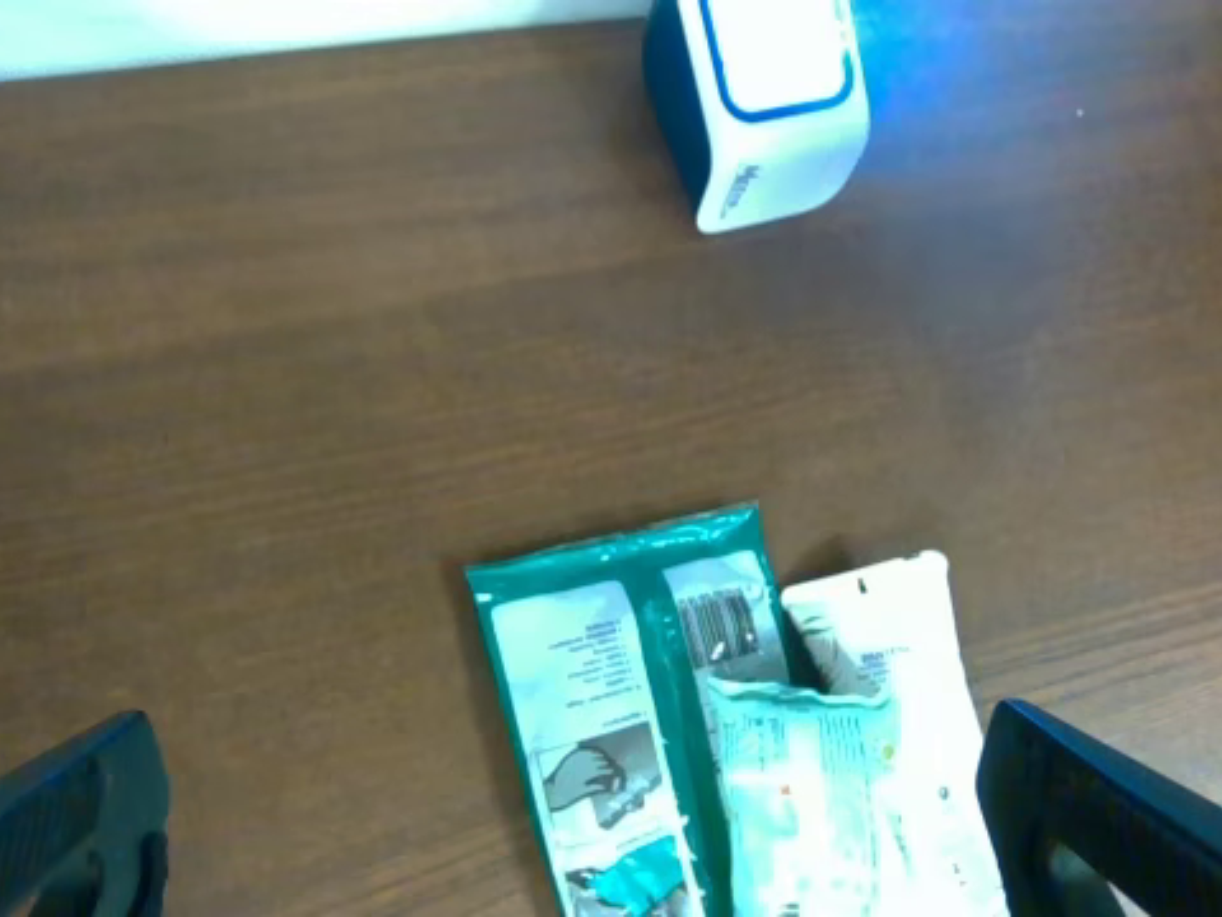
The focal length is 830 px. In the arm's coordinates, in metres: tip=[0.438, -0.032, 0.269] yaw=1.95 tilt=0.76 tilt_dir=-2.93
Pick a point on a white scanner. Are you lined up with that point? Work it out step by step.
White scanner: at (759, 105)
Going straight down, the gripper lands at: (470, 718)
Error right in the image ≈ 0.121 m
Error up in the image ≈ 0.278 m
Image right, in the arm's axes = (cos(yaw), sin(yaw)) = (cos(1.95), sin(1.95)) = (-0.370, 0.929)
Image up, in the arm's axes = (-sin(yaw), cos(yaw)) = (-0.929, -0.370)
Move = error right × image right + error up × image up = 0.121 × (-0.370, 0.929) + 0.278 × (-0.929, -0.370) = (-0.303, 0.010) m
New position = tip + move = (0.438, -0.032) + (-0.303, 0.010) = (0.135, -0.022) m
Length of the move = √((-0.303)² + 0.010²) = 0.303 m
Lined up (within 0.02 m)? 0.303 ≥ 0.02, so no
